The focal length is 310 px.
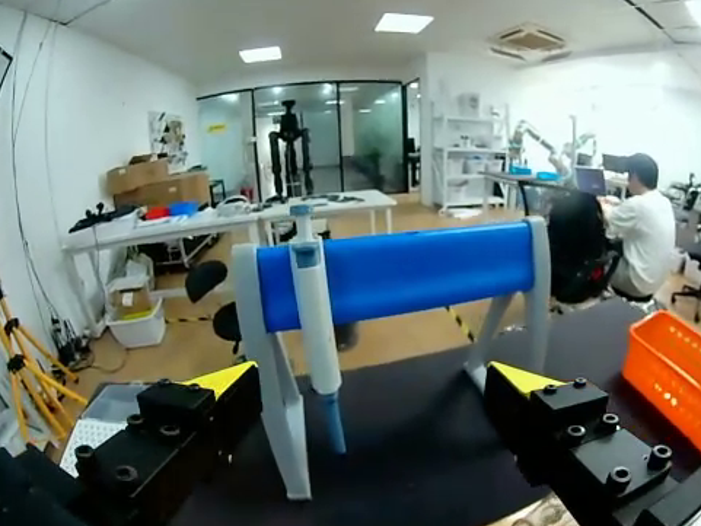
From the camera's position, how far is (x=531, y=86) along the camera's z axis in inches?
158.53

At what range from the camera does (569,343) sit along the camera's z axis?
462 mm

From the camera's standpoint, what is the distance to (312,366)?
227 mm

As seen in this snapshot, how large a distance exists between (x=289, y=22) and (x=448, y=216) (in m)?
3.35

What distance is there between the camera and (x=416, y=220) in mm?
4096

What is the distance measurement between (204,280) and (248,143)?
4.74 metres

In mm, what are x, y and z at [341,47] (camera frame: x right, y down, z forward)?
(-186, -3244, 3852)

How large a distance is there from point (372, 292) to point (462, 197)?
4.64m

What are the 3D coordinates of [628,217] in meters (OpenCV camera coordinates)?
(1.473, -0.230, 1.138)

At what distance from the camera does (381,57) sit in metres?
4.39

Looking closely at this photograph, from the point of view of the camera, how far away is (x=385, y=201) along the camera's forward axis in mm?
1820

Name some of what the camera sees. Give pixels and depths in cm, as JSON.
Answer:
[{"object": "blue-barred stand", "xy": [400, 271], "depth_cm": 25.5}, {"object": "pipette", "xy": [314, 328], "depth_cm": 22.1}]

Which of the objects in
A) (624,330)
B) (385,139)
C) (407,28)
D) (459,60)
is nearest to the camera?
(624,330)

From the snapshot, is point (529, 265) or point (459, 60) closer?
point (529, 265)

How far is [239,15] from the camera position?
7.624 ft

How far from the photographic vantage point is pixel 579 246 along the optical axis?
1.12 meters

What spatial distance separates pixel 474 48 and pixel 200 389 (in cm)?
507.3

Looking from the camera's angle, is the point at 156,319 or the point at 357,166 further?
the point at 357,166
